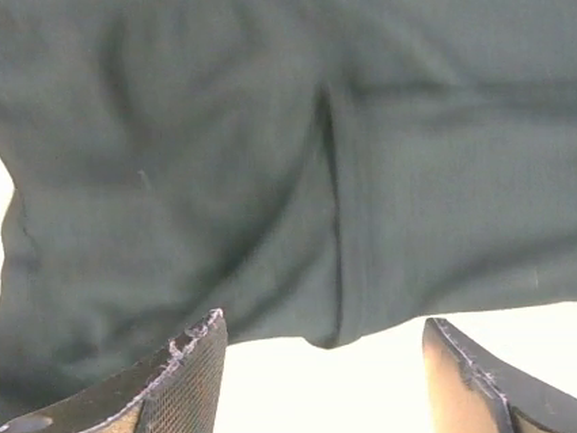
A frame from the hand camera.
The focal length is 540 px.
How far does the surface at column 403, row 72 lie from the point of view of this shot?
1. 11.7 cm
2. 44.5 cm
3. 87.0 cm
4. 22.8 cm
4. 22.8 cm

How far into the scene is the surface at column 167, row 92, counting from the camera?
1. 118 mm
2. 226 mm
2. 226 mm

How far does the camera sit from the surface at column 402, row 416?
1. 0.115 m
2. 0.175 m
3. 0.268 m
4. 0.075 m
3. 0.268 m

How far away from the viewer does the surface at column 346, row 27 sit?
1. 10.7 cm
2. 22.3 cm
2. 22.3 cm

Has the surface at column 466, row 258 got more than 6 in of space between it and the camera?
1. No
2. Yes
2. Yes

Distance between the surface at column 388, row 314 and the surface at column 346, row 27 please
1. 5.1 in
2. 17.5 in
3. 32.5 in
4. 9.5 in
1. 5.1 in

